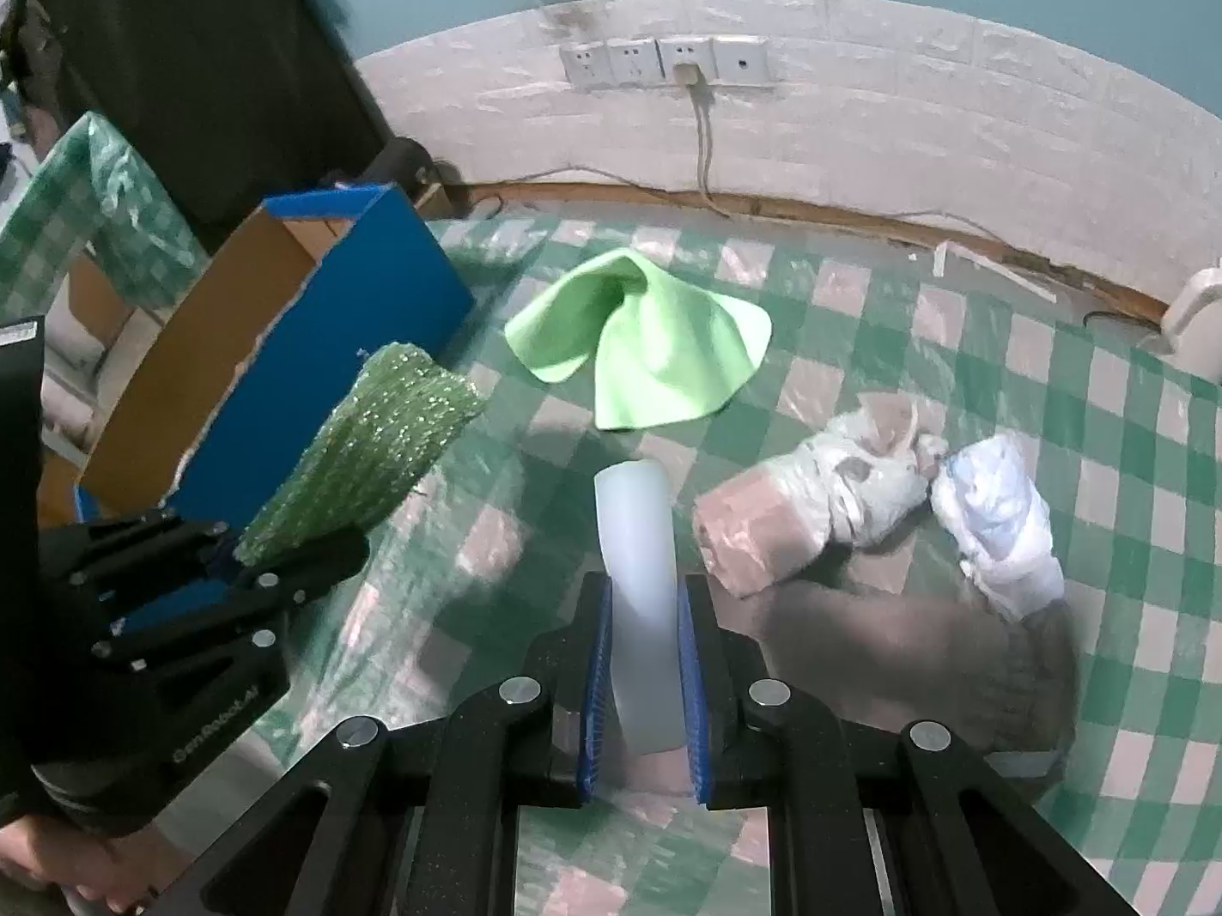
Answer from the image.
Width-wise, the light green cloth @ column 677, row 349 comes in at 12cm.
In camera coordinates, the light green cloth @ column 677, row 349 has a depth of 26cm.
